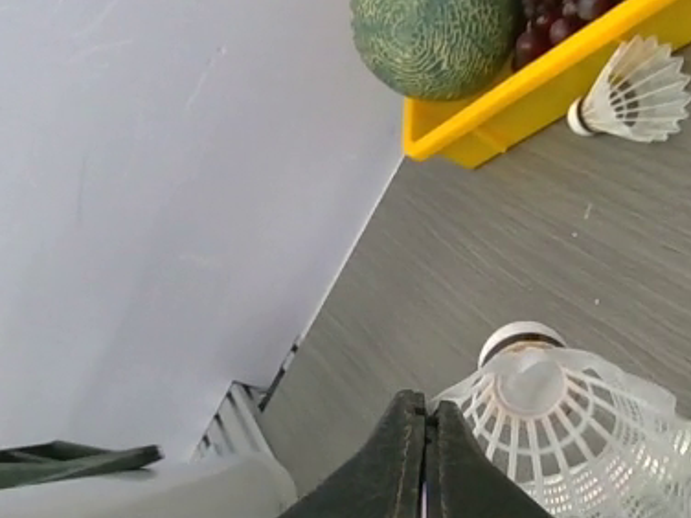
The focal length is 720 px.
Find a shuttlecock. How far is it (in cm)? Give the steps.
Pixel: (636, 101)
Edge pixels: (612, 133), (674, 56)
Size in pixels = √((674 − 612)² + (133 − 56)²) = 99 px
Actual size ≈ 6.0 cm
Distance from the camera = focal length × actual size ÷ size in pixels = 720 × 6.0 ÷ 99 = 43.6 cm
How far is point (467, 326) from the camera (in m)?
0.54
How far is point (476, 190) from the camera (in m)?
0.57
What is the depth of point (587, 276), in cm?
46.4
